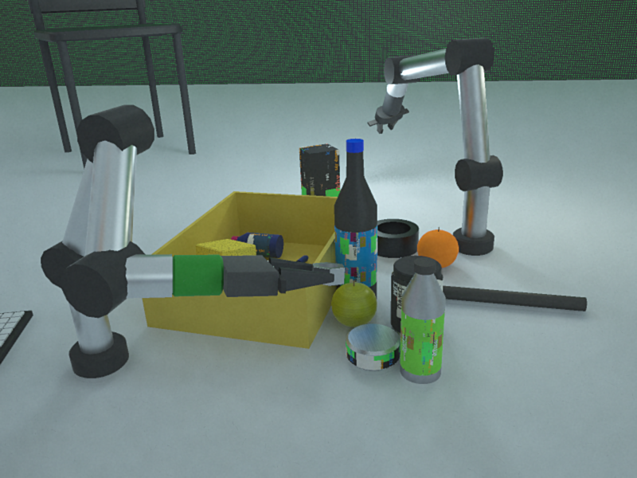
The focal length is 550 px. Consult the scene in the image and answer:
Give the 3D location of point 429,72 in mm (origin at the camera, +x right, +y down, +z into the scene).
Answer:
(253, -379, 1247)

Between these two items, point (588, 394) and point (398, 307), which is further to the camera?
point (398, 307)

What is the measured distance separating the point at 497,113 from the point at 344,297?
1963 millimetres

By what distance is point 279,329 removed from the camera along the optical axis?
0.89 m

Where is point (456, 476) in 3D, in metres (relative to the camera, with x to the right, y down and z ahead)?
(0.162, 0.278, 0.644)

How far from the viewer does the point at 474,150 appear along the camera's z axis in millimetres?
1123

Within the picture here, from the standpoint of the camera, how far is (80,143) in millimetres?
678

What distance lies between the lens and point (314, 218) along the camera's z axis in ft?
4.06

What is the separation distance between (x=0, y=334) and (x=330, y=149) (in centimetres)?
74.1

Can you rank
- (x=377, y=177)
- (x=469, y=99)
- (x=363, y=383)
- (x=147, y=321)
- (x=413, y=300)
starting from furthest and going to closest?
(x=377, y=177), (x=469, y=99), (x=147, y=321), (x=363, y=383), (x=413, y=300)

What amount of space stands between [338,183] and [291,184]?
453 mm

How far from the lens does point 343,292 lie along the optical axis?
0.92 meters

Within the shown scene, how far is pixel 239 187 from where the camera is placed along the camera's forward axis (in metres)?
1.69

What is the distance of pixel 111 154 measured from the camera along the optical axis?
0.66m

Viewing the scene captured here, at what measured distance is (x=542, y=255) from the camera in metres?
1.17

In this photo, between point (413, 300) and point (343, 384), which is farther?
point (343, 384)

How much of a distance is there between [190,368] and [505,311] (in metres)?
0.55
